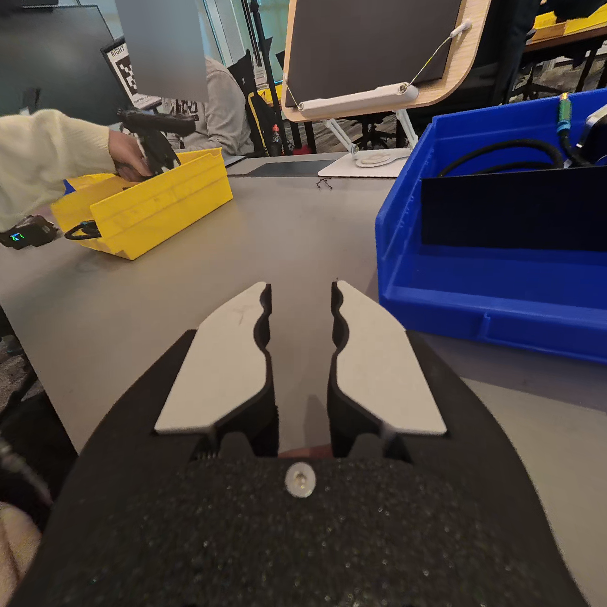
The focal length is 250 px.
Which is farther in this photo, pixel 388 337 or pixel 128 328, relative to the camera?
pixel 128 328

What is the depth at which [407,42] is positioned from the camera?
359mm

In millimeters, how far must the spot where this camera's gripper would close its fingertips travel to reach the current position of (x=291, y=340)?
104

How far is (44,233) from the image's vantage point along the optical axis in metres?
0.688

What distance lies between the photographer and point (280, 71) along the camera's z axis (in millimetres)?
4927

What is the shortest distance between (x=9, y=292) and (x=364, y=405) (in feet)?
2.265

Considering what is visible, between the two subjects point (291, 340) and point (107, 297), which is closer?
point (291, 340)

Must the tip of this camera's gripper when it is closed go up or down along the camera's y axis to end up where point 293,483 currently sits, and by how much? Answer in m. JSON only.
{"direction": "down", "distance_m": 0.046}

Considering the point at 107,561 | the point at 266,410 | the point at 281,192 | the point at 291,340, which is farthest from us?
the point at 281,192

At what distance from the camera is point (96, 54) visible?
9.137ft

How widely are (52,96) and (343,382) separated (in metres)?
4.258

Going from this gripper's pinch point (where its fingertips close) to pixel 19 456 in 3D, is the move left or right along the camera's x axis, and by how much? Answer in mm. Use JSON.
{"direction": "left", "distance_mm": 323}

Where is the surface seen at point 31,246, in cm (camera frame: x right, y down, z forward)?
(-74.1, -15.5, 69.5)

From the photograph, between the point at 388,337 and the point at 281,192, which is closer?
the point at 388,337

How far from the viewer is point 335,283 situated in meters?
0.122

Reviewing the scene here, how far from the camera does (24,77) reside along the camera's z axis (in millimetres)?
2485

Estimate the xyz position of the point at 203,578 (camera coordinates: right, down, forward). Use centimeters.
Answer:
(-1.5, 4.1, 3.8)

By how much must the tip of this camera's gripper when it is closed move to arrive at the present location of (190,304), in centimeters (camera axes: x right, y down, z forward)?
(-13.9, 1.1, 17.2)

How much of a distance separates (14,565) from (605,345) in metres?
0.410

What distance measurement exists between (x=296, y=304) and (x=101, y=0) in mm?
5179

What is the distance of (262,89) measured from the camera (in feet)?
8.337

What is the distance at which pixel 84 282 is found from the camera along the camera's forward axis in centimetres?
42.9

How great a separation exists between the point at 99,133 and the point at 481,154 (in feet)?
1.986

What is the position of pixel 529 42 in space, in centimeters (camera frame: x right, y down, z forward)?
(125.2, -144.7, 141.0)

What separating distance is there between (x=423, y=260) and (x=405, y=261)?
0.052 m

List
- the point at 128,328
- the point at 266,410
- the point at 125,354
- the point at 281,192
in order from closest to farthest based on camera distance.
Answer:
1. the point at 266,410
2. the point at 125,354
3. the point at 128,328
4. the point at 281,192

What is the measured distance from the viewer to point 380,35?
0.379 metres
